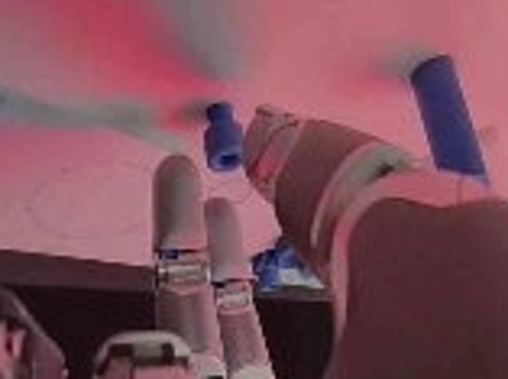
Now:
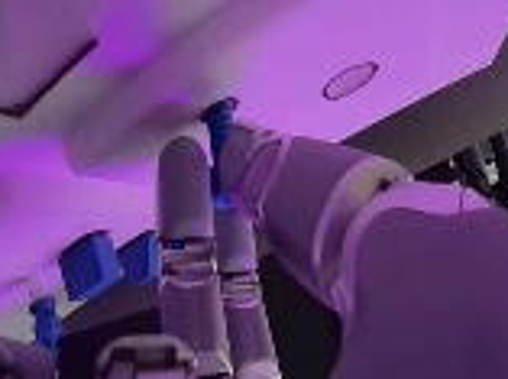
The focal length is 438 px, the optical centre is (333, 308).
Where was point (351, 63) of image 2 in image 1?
out of view
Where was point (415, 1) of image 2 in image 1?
out of view
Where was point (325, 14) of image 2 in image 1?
out of view
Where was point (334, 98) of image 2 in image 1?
out of view
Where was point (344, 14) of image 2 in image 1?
out of view
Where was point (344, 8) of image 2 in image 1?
out of view
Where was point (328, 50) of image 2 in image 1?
out of view
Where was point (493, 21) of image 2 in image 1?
out of view
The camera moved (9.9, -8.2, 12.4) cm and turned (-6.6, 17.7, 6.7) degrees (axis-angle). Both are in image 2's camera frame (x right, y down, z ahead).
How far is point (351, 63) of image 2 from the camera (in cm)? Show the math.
Match in image 1: out of view, so can't triangulate
Depth by eye ~ 13.8 cm
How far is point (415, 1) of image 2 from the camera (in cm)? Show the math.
Match in image 1: out of view, so can't triangulate
Depth by eye ~ 11.9 cm
